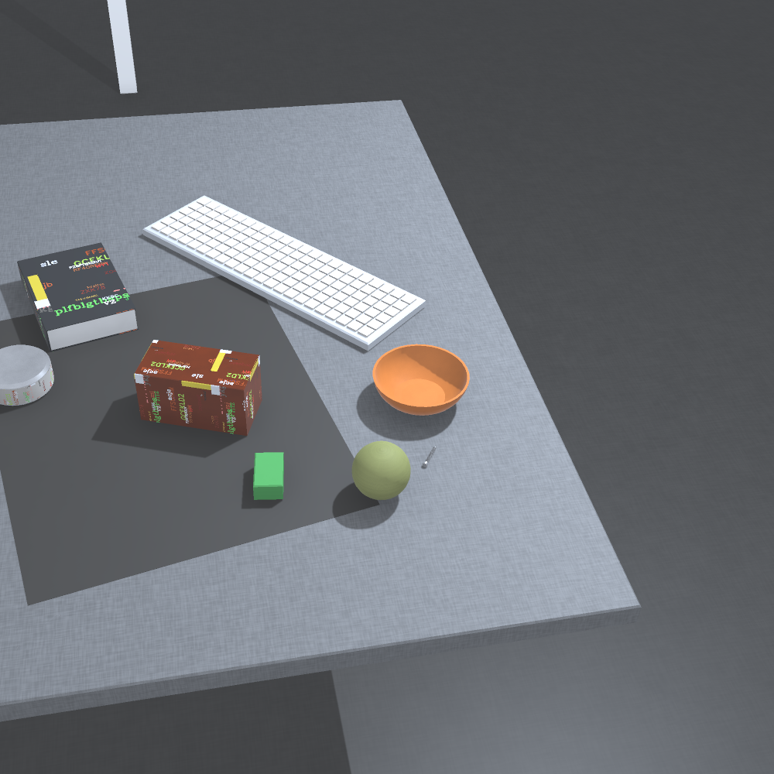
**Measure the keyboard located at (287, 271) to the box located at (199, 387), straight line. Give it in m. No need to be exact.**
0.3m.

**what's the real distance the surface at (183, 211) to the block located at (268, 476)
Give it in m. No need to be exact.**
0.6m.

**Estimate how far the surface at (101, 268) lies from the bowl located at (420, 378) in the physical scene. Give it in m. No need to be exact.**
0.5m.

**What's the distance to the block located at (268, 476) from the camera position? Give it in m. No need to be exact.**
1.2m.

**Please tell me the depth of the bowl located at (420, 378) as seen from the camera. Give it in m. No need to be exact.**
1.4m.

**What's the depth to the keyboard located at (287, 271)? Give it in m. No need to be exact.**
1.5m.

